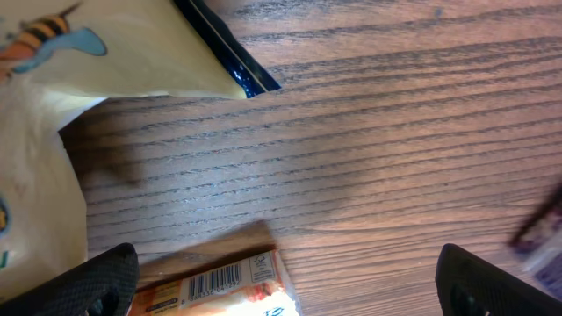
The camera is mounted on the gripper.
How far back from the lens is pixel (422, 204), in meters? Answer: 0.159 m
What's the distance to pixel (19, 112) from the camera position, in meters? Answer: 0.067 m
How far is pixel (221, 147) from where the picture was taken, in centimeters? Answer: 10.9 cm
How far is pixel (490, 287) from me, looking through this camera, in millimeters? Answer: 68 mm
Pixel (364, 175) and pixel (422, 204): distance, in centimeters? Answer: 4.9 cm
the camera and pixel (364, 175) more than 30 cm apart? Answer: no
